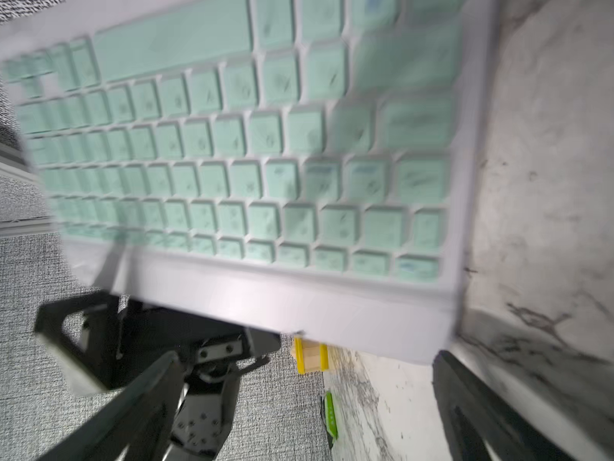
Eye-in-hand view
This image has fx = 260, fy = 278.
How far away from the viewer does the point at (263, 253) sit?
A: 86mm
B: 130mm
B
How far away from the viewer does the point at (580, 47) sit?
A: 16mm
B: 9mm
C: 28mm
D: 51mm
D
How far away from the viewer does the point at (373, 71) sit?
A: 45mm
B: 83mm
B
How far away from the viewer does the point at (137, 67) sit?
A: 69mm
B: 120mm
B
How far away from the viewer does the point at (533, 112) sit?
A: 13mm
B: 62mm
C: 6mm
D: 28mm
B
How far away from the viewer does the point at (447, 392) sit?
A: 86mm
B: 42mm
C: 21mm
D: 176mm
A
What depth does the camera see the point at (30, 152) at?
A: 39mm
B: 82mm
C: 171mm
C
